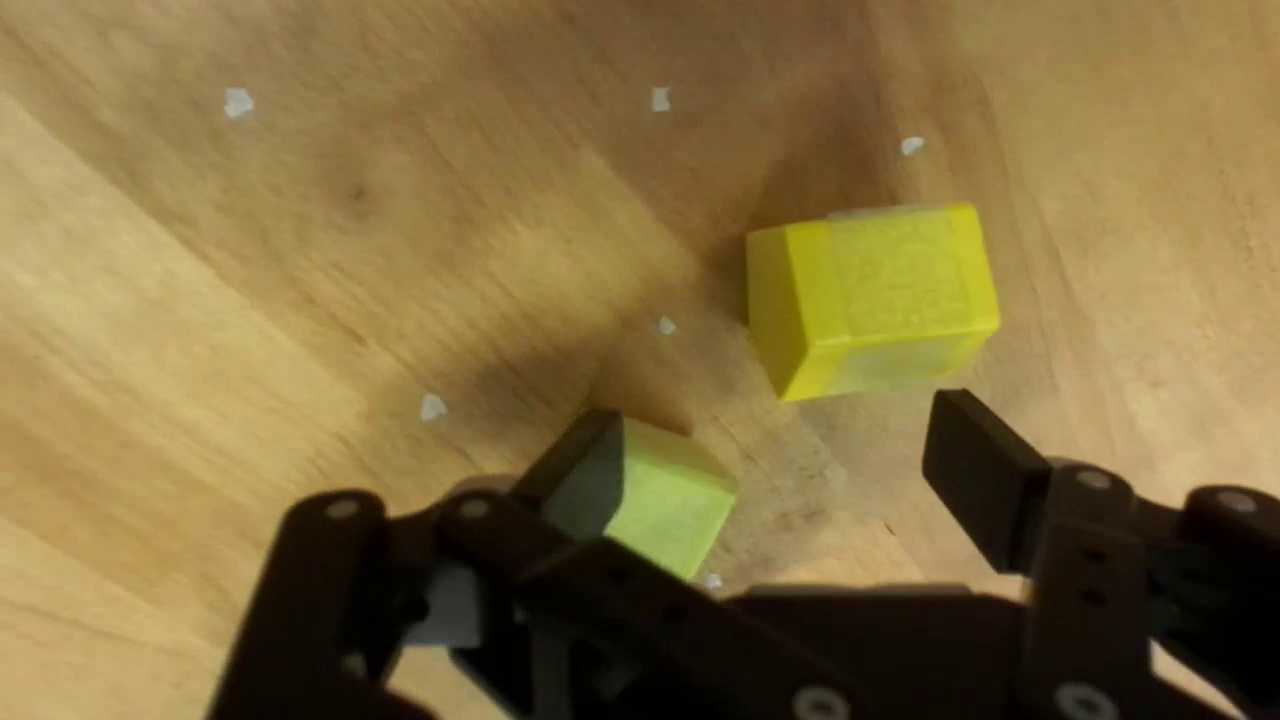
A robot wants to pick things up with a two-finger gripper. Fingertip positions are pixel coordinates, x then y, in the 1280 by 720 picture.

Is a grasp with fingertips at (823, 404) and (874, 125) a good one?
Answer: Yes

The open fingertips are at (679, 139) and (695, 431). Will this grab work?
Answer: No

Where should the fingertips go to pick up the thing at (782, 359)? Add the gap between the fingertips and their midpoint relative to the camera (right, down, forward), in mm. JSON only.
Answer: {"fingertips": [[795, 437], [882, 83]], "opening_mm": 82, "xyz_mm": [43, -20, 164]}

